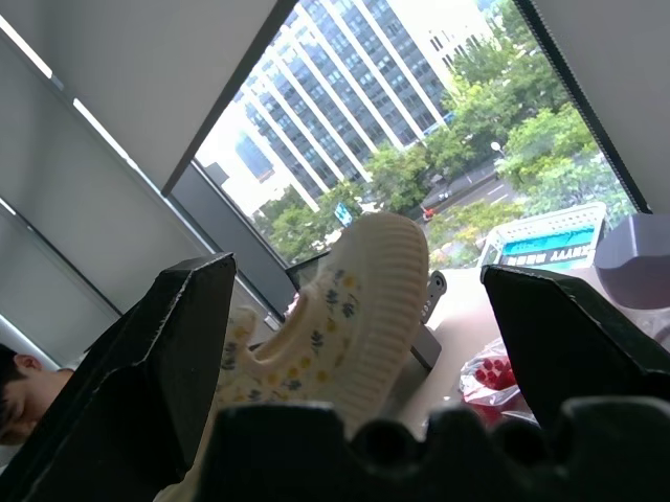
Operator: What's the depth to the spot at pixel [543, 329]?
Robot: Around 7.8 centimetres
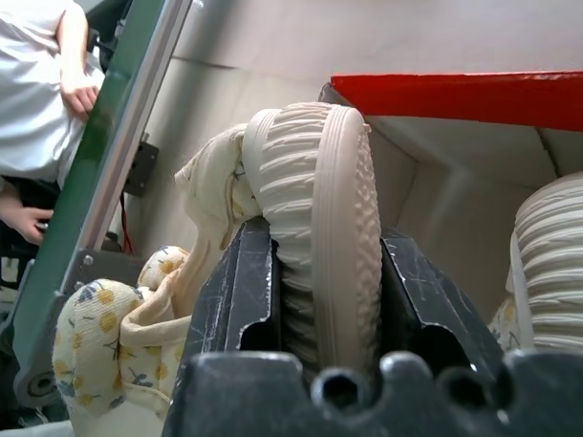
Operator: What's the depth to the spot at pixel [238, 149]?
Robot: Around 9.1 centimetres
